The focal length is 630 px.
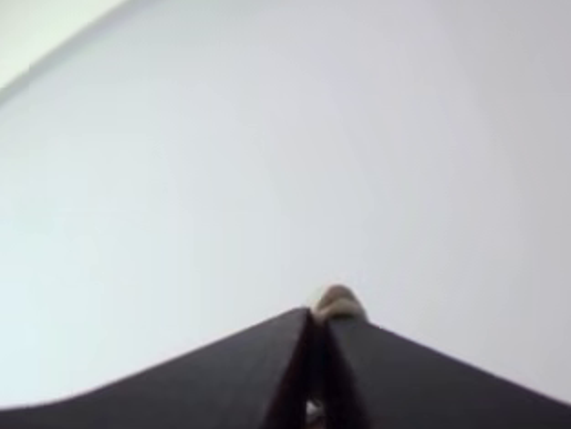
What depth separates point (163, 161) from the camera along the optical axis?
0.897 metres

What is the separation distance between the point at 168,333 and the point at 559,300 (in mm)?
530

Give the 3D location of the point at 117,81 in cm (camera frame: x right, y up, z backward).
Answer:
(-26.6, 20.6, -94.9)

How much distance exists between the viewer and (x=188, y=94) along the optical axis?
2.902ft

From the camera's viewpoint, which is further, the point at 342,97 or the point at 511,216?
the point at 342,97

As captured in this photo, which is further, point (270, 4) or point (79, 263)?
point (79, 263)

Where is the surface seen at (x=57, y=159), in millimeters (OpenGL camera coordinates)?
(-383, 87, -1002)

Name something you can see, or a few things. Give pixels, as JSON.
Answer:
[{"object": "t-shirt", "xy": [336, 300]}]

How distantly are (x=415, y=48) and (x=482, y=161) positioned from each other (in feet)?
0.537

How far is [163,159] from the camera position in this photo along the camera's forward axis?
89.7 centimetres

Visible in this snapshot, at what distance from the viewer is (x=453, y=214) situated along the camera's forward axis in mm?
712

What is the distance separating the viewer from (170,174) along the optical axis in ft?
2.924

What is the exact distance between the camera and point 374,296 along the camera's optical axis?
29.56 inches

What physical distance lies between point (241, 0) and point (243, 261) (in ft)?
1.199

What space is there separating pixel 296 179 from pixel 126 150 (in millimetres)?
290

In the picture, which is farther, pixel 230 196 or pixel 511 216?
pixel 230 196

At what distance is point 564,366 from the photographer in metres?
0.651

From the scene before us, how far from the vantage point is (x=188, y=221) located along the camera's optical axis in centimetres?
87.4
